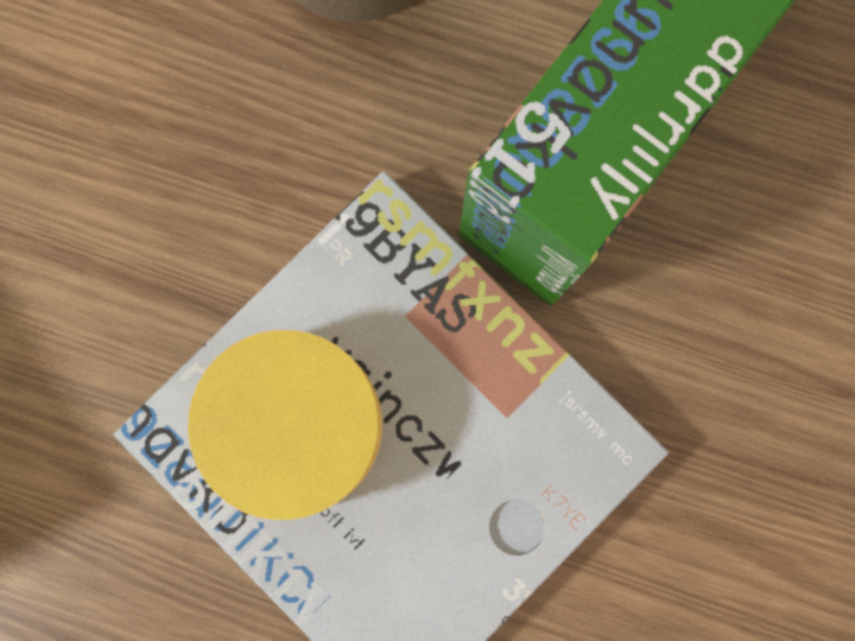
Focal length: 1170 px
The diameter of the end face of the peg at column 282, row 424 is 5.2 cm.
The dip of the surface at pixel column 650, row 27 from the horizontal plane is 0°.
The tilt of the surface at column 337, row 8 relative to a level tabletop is 86°.
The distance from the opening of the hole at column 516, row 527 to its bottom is 0.4 cm.
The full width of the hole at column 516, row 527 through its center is 1.7 cm.
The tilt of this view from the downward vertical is 6°.
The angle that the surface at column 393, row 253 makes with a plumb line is 90°.
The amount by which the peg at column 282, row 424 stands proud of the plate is 3.3 cm.
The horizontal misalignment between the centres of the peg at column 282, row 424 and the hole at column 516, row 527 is 7.2 cm.
